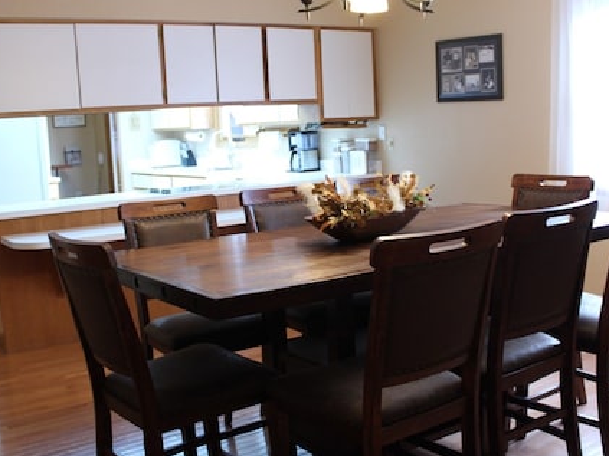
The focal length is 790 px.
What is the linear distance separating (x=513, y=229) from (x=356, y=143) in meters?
4.13

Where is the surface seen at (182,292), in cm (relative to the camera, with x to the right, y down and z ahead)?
(-34, 18, 220)

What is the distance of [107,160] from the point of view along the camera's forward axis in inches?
325

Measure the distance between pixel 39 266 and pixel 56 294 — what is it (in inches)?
7.9

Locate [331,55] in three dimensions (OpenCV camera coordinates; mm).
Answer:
(206, -1297, 5971)

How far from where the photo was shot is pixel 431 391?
2.18m

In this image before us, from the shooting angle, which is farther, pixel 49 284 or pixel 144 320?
pixel 49 284

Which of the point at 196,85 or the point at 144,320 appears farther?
the point at 196,85

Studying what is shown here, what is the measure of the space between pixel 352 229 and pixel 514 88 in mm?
2755

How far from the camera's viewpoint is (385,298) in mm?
1944

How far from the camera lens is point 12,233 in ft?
15.4

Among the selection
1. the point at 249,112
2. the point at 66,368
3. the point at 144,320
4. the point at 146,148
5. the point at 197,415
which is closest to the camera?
the point at 197,415

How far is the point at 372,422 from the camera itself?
2.04 m

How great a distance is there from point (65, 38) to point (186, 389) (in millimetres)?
3297

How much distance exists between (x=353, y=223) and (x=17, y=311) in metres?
2.80

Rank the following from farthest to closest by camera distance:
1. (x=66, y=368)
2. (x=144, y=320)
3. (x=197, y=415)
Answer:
(x=66, y=368), (x=144, y=320), (x=197, y=415)

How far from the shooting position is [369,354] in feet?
6.58

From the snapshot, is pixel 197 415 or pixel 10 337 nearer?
pixel 197 415

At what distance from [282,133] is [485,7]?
7.06 ft

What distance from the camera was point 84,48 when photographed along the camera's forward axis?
4999 millimetres

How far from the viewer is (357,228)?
2.76 meters

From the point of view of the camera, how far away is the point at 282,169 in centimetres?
682

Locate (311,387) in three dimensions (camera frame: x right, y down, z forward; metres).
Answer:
(0.02, 0.45, 2.25)
